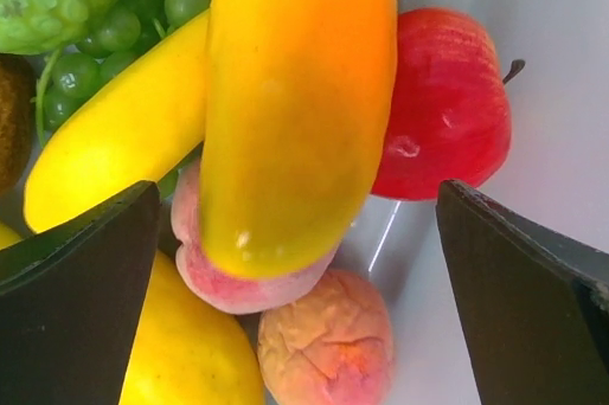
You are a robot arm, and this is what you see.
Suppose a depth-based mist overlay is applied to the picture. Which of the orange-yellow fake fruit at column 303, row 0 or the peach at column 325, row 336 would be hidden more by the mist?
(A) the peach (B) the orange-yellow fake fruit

(A) the peach

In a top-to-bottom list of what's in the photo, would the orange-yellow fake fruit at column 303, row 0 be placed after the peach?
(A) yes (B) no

(B) no

